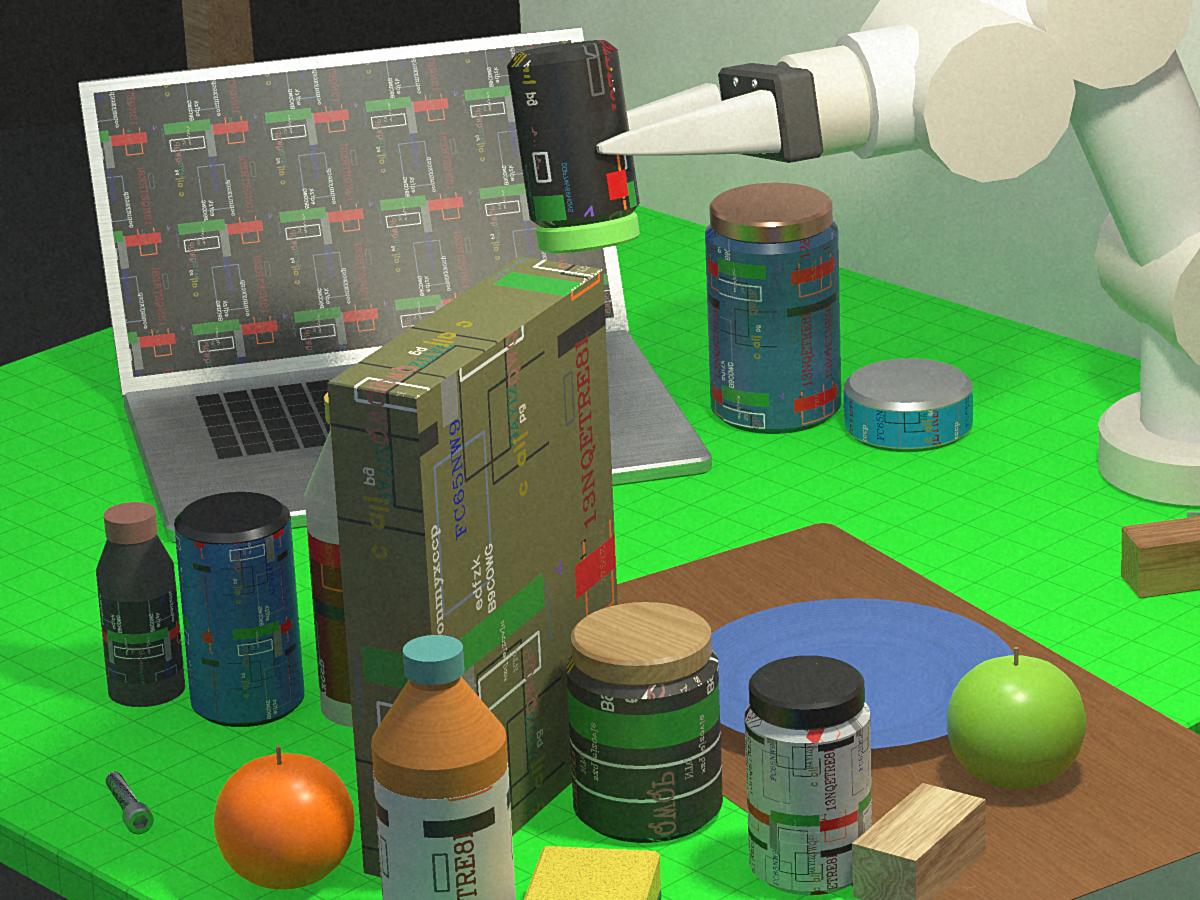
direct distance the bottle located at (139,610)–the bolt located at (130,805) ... 0.5 ft
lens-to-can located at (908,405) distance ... 8.4 ft
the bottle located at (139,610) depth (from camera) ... 7.4 ft
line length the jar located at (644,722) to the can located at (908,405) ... 1.8 ft
